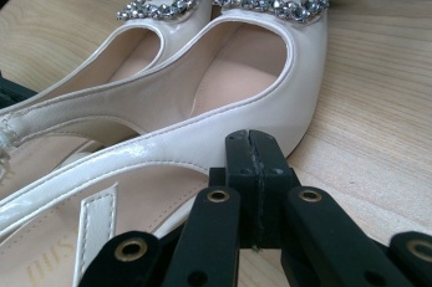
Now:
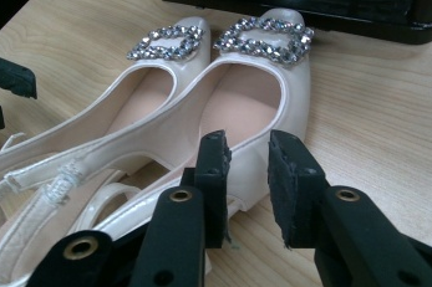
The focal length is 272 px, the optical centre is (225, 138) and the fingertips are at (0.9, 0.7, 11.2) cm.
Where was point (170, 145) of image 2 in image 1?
[154, 114]
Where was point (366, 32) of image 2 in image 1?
out of view
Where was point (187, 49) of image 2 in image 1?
[179, 7]
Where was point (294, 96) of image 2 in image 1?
[303, 60]
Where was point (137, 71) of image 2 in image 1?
[126, 33]
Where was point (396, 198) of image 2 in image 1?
[425, 181]
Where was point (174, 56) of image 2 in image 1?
[164, 15]
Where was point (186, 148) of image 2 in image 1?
[174, 120]
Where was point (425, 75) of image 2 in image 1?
out of view
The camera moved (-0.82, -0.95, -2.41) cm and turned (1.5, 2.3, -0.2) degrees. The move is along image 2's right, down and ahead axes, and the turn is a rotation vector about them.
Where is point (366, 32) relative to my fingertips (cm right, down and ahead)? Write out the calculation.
In image 1: out of view, so can't triangulate
Estimated depth ≈ 18.7 cm
Right of the camera ≈ 9.8 cm
Down from the camera ≈ -7.4 cm
From the fingertips = (right, down, depth) - fingertips = (9.8, -7.4, 18.7) - (0.9, 0.7, 11.2) = (8.9, -8.1, 7.5) cm
Would closing now pinch that exact spot? no
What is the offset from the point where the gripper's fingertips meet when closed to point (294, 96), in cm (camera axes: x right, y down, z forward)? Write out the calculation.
In image 1: (303, 60)
Lens distortion: small
With the camera's turn undone = (303, 60) rotated by (-1.5, -2.3, 0.2) degrees = (291, 69)
Parallax in y = 69 - 96 = -27 px
Pixels from centre = 69 - 138 = -69 px
Depth = (focal length * move down - pixels from centre * move ahead) / parallax = (272 * (-0.95) - (-69) * (-2.41)) / (-27) = (-258.4 - 166.29) / (-27) = -424.69 / (-27) = 15.7 cm
Right of the camera = (x - centre x) * depth / focal length = (294 - 225) * 15.7 / 272 = 4.0 cm
Down from the camera = (y - centre y) * depth / focal length = (96 - 138) * 15.7 / 272 = -2.4 cm
From the fingertips = (right, down, depth) - fingertips = (4.0, -2.4, 15.7) - (0.9, 0.7, 11.2) = (3.1, -3.1, 4.5) cm
Would closing now pinch that exact spot? no
